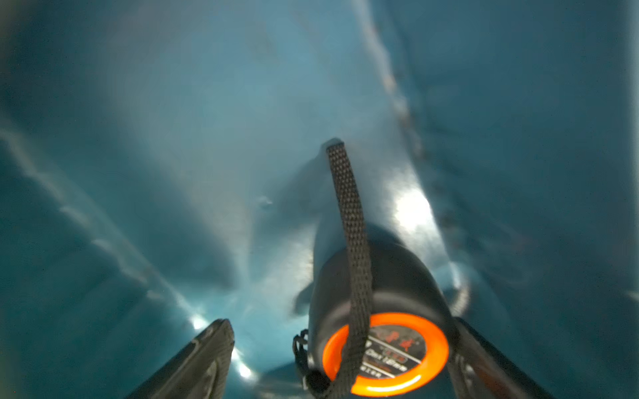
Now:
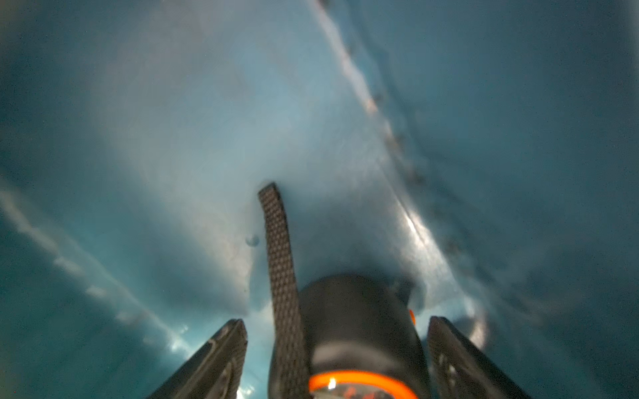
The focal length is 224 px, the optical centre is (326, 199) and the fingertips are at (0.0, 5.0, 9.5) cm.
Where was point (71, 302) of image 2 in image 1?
[79, 249]
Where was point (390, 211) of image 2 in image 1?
[394, 183]
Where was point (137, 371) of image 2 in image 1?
[143, 321]
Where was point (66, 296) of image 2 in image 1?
[74, 243]
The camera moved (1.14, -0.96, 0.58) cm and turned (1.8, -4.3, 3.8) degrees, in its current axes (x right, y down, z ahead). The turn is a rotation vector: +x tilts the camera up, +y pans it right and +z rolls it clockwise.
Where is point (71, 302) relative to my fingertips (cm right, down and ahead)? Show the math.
Match in image 1: (79, 249)
Lens distortion: small
Corrected for the turn = (79, 249) rotated by (-1.8, 4.3, -3.8) degrees = (115, 267)
Parallax in x = 115 - 71 = 44 px
Pixels from centre = 115 - 326 = -211 px
Depth = (focal length × move right - pixels from centre × move ahead) / parallax = (224 × 1.14 - (-211) × 0.58) / 44 = (255.36 - (-122.38)) / 44 = 377.74 / 44 = 8.6 cm
Right of the camera ≈ -9.8 cm
Down from the camera ≈ 3.7 cm
From the fingertips = (right, down, depth) - fingertips = (-9.8, 3.7, 8.6) - (0.0, 5.0, 9.5) = (-9.8, -1.3, -0.9) cm
Between the fingers? no
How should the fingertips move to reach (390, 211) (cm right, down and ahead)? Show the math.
Match in image 1: (394, 183)
Lens distortion: small, but non-square pixels can throw off triangulation
Estimated depth ≈ 8.7 cm
Right of the camera = (x - centre x) × depth / focal length = (390 - 326) × 8.7 / 224 = 2.5 cm
Down from the camera = (y - centre y) × depth / focal length = (211 - 199) × 8.7 / 224 = 0.5 cm
From the fingertips = (right, down, depth) - fingertips = (2.5, 0.5, 8.7) - (0.0, 5.0, 9.5) = (2.5, -4.5, -0.8) cm
Between the fingers? no
